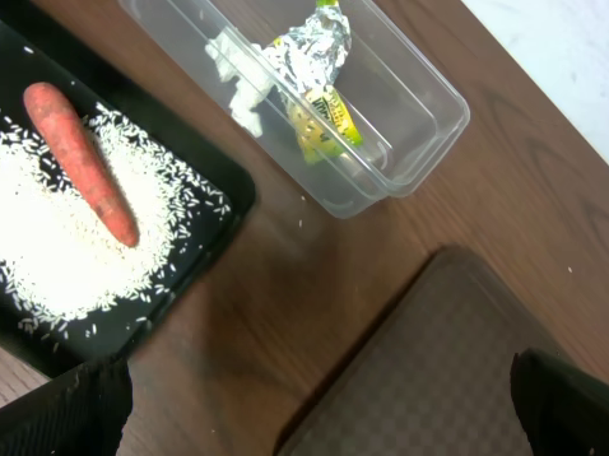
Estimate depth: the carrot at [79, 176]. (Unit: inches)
~11.4 inches
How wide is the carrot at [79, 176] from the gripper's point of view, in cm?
~2.7 centimetres
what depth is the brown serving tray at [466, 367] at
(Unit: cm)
~38.9 centimetres
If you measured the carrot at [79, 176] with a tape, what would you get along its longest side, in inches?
~5.3 inches
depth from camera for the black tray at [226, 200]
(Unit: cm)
~34.7 centimetres
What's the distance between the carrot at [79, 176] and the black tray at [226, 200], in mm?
~108 millimetres
